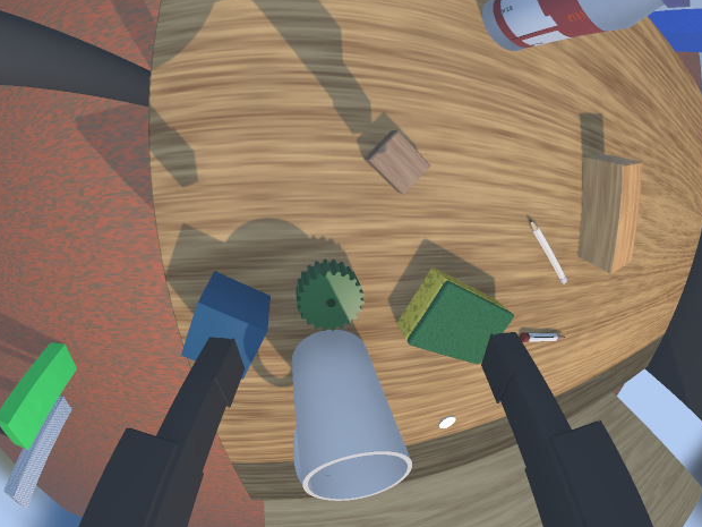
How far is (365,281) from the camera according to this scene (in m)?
0.222

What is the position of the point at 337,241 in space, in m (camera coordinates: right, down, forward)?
(-0.009, -0.015, 0.206)

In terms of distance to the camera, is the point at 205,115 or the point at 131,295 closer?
the point at 205,115

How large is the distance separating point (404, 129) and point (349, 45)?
2.72 inches

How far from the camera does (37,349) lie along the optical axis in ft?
3.303

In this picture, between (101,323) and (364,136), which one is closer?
(364,136)

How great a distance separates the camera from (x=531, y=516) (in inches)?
15.22

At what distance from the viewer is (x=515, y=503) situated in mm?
427

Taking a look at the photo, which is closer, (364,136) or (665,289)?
(364,136)

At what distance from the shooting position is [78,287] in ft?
3.185

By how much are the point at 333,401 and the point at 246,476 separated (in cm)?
27.2

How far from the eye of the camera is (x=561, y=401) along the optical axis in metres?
0.401

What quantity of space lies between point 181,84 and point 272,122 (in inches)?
2.72

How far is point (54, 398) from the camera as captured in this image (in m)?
0.852

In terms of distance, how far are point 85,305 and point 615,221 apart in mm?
1754

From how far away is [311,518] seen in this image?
43.4 centimetres

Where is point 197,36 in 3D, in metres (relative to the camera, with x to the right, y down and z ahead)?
(-0.099, -0.146, 0.132)
